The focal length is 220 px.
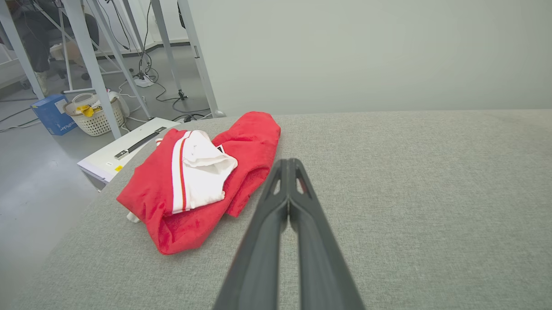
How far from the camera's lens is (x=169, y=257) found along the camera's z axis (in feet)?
0.73

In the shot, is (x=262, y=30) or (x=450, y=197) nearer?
(x=450, y=197)

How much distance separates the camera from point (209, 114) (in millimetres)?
1183

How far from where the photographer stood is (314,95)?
63.4cm

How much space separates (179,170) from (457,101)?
710 mm

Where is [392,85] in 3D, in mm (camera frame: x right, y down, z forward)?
(313, -188, 583)

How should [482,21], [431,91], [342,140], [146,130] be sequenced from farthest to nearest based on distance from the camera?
1. [146,130]
2. [431,91]
3. [482,21]
4. [342,140]

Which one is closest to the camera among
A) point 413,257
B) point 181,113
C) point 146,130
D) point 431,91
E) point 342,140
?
point 413,257

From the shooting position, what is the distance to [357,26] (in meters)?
0.51

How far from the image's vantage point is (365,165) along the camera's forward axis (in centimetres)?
29.4

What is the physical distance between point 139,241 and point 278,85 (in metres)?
0.52

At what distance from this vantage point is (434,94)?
1.913 ft

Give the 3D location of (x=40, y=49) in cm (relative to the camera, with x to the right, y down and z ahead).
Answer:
(-158.5, -71.3, 140.4)

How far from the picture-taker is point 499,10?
0.44m

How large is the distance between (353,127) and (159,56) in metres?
2.44

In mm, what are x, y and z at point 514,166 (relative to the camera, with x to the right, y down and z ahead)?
(303, 14, 264)

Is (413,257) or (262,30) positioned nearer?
(413,257)

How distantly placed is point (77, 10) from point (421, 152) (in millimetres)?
1067

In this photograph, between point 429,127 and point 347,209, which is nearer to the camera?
point 347,209

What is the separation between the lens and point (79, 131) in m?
1.16

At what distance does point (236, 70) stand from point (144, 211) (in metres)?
0.49

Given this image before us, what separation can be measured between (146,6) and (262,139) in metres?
2.65

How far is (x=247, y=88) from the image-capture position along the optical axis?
0.65 metres
